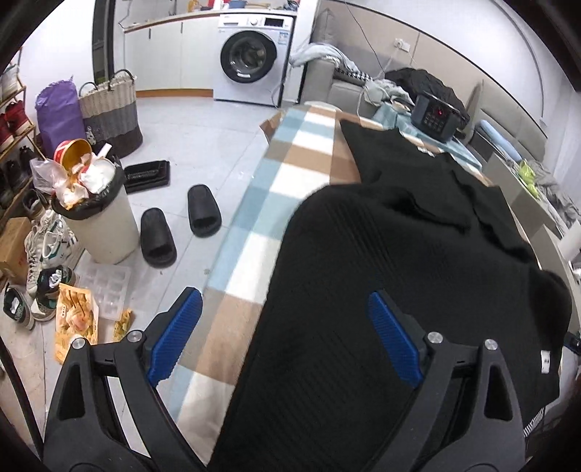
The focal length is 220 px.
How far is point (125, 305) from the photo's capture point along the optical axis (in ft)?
2.01

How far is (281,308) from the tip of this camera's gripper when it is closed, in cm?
4.5

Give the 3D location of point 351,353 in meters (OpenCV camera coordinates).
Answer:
(0.050, 0.093, 0.145)

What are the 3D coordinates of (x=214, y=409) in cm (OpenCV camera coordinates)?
(-5.1, 13.1, 11.9)

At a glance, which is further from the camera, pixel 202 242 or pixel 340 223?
pixel 202 242

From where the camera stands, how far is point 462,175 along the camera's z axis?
44.9cm

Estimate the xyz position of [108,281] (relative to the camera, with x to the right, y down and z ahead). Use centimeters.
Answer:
(-65.5, 19.3, 62.9)

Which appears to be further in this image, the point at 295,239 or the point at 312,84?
the point at 312,84

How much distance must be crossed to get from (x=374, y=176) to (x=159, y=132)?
1.72 m

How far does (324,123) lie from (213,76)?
1.99 m

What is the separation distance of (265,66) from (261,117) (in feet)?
1.60

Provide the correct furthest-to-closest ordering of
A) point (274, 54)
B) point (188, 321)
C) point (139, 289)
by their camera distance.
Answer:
1. point (274, 54)
2. point (139, 289)
3. point (188, 321)

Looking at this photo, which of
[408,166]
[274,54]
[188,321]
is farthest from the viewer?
[274,54]

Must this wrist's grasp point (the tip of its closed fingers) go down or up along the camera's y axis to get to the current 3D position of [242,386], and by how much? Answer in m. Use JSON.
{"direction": "down", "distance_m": 0.073}

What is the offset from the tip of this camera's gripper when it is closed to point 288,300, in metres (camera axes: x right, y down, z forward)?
(0.004, 0.021, 0.041)

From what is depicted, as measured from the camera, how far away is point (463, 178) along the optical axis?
1.449ft

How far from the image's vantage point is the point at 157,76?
5.929ft

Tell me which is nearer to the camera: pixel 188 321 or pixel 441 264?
pixel 188 321

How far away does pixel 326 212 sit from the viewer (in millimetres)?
220

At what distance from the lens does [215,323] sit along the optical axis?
0.16m

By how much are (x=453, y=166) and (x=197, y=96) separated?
97.67 inches

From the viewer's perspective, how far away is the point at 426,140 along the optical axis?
41.81 inches

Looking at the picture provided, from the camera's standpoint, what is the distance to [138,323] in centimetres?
58.8

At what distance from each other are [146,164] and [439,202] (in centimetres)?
132.7

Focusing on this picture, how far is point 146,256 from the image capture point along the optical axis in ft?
2.44

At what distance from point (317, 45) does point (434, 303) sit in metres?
1.98

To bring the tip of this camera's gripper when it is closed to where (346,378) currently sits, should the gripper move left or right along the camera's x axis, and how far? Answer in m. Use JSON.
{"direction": "right", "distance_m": 0.045}
